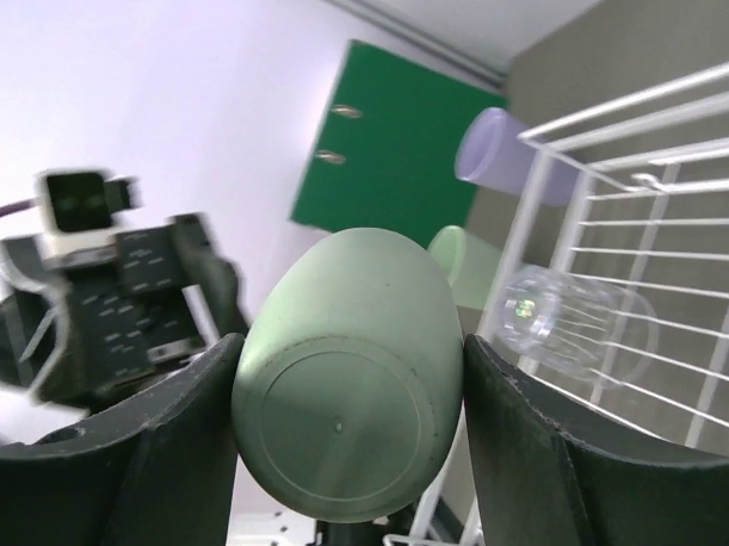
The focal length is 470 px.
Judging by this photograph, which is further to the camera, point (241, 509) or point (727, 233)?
point (241, 509)

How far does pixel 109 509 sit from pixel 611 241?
19.76 inches

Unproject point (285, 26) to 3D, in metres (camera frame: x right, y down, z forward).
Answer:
(-0.134, -0.420, 0.801)

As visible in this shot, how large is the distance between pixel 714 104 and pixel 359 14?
0.676m

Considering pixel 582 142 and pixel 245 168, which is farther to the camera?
pixel 245 168

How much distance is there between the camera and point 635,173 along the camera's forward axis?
0.468 meters

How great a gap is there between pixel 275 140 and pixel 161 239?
1.756 ft

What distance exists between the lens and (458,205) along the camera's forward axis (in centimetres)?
79.2

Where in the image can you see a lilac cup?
[505,143]

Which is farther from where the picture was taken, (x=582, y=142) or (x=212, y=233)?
(x=212, y=233)

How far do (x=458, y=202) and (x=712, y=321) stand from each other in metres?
0.483

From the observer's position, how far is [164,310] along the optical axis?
302mm

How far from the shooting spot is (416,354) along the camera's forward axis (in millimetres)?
106

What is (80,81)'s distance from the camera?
737 millimetres

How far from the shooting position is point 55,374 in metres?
0.228

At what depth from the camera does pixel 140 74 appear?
0.756 meters

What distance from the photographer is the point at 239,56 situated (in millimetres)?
788

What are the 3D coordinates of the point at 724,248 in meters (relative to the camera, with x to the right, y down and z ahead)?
(0.280, -0.019, 0.356)
